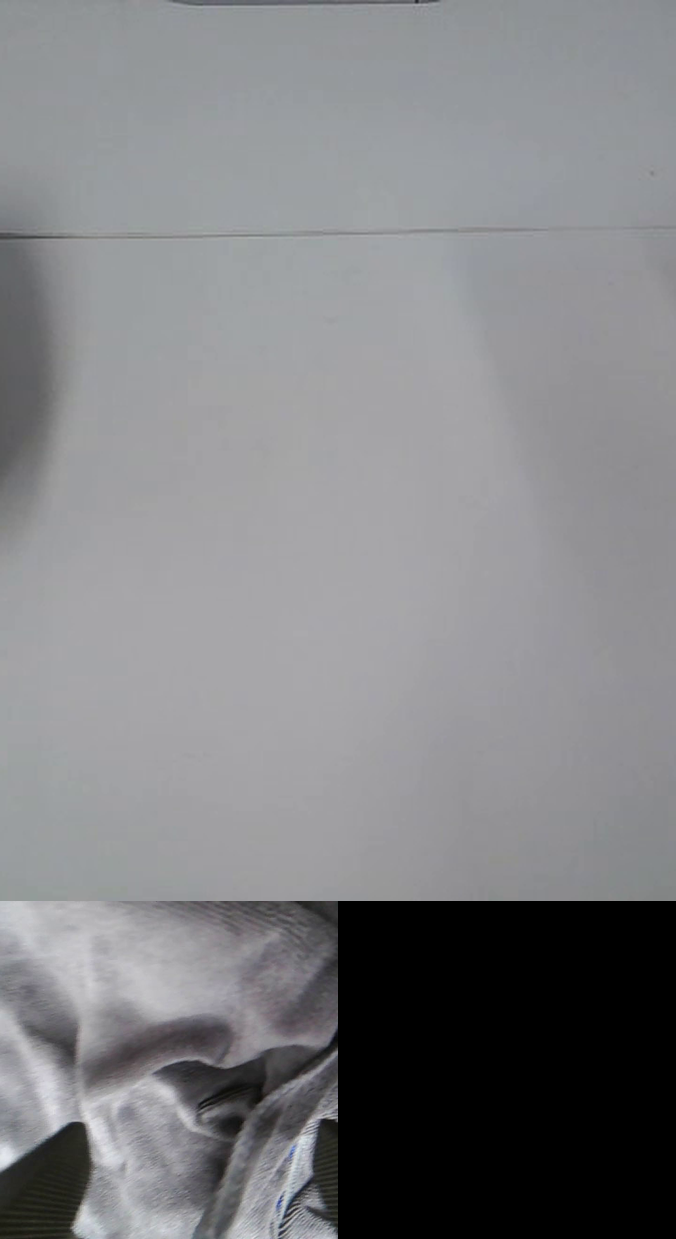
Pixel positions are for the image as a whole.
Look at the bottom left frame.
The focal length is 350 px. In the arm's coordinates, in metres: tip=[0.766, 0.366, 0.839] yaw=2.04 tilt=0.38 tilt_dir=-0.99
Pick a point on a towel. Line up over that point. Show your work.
Towel: pixel (189, 1006)
Going straight down, the gripper lands at: (236, 1086)
Gap right in the picture ~ -0.014 m
Gap up in the picture ~ 0.042 m
Picture right, in the arm's axes = (cos(yaw), sin(yaw)) = (cos(2.04), sin(2.04)) = (-0.452, 0.892)
Picture up, in the arm's axes = (-sin(yaw), cos(yaw)) = (-0.892, -0.452)
Move = gap right * picture right + gap up * picture up = -0.014 * (-0.452, 0.892) + 0.042 * (-0.892, -0.452) = (-0.031, -0.031) m
Goal = tip + move = (0.766, 0.366) + (-0.031, -0.031) = (0.735, 0.335) m
Distance to move = sqrt((-0.031)**2 + (-0.031)**2) = 0.044 m
Already lined up (within 0.02 m)? 0.044 >= 0.02, so no
